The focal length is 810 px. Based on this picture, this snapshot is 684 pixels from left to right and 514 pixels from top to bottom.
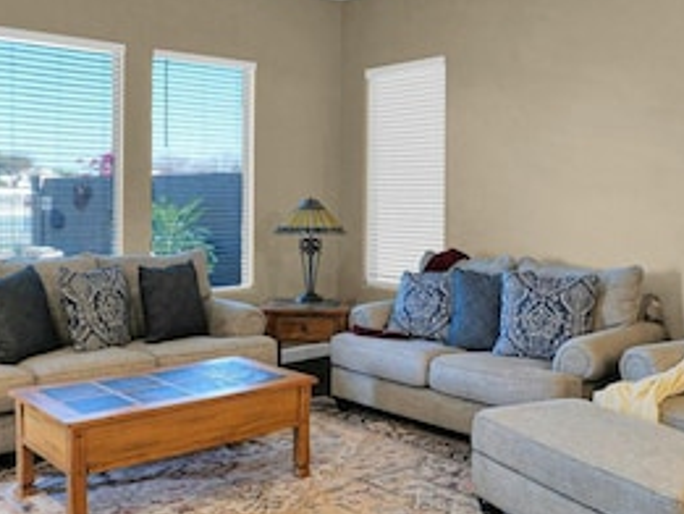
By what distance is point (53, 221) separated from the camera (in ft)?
17.4

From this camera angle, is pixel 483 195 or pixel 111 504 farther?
pixel 483 195

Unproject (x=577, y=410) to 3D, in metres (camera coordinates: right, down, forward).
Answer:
(0.99, 0.63, 3.45)

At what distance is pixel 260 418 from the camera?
12.6ft

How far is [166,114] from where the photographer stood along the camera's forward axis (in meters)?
5.77

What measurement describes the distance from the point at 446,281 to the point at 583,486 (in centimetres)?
230

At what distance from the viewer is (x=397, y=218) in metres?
6.33

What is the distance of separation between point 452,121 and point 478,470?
9.84ft

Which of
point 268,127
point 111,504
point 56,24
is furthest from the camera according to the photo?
point 268,127

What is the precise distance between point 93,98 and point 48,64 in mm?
357

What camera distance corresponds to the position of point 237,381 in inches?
154

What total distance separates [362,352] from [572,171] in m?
1.73

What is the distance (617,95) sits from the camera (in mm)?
4819

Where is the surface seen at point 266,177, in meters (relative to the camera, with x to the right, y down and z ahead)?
(-0.59, -0.64, 6.33)

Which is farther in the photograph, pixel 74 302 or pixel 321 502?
pixel 74 302

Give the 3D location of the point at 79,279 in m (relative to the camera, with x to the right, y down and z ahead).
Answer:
(-1.50, 0.12, 4.68)

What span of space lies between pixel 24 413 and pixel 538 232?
326cm

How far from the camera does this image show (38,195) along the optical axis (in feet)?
17.2

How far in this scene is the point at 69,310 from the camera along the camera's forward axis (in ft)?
15.1

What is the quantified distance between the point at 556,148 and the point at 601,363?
163 centimetres

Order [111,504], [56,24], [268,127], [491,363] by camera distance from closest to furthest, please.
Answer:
[111,504]
[491,363]
[56,24]
[268,127]

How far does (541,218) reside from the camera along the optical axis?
528cm

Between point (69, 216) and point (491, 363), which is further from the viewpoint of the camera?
point (69, 216)
